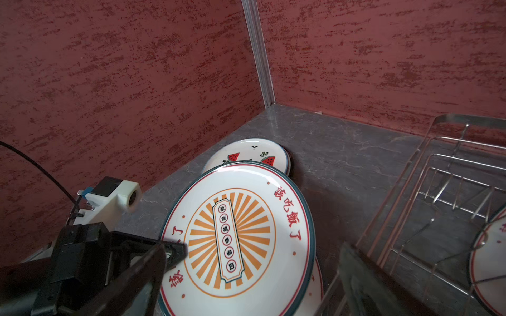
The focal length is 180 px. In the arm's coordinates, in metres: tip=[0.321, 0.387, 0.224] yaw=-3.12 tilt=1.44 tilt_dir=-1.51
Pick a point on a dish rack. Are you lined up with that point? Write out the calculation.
Dish rack: pixel (438, 169)
Going straight down, the gripper lands: below the image
Gap right in the image ~ 0.301 m
Gap up in the image ~ 0.196 m
Image right, in the arm's axes = (cos(yaw), sin(yaw)) = (cos(-3.12), sin(-3.12)) = (-1.000, -0.022)
Image up, in the arm's axes = (-sin(yaw), cos(yaw)) = (0.022, -1.000)
Move = gap right * image right + gap up * image up = 0.301 * (-1.000, -0.022) + 0.196 * (0.022, -1.000) = (-0.297, -0.203) m
New position = tip + move = (0.321, 0.387) + (-0.297, -0.203) = (0.024, 0.184) m
Distance to move = sqrt((-0.297)**2 + (-0.203)**2) = 0.360 m
Lined up (within 0.02 m)? 0.360 >= 0.02, so no
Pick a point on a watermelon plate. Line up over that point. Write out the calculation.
Watermelon plate: pixel (252, 153)
Going straight down, the gripper lands: below the image
Gap right in the image ~ -0.036 m
Gap up in the image ~ 0.334 m
Image right, in the arm's axes = (cos(yaw), sin(yaw)) = (cos(-3.12), sin(-3.12)) = (-1.000, -0.022)
Image up, in the arm's axes = (-sin(yaw), cos(yaw)) = (0.022, -1.000)
Move = gap right * image right + gap up * image up = -0.036 * (-1.000, -0.022) + 0.334 * (0.022, -1.000) = (0.043, -0.333) m
New position = tip + move = (0.321, 0.387) + (0.043, -0.333) = (0.364, 0.054) m
Distance to move = sqrt(0.043**2 + (-0.333)**2) = 0.336 m
Lined up before moving (within 0.02 m)? 0.336 >= 0.02, so no
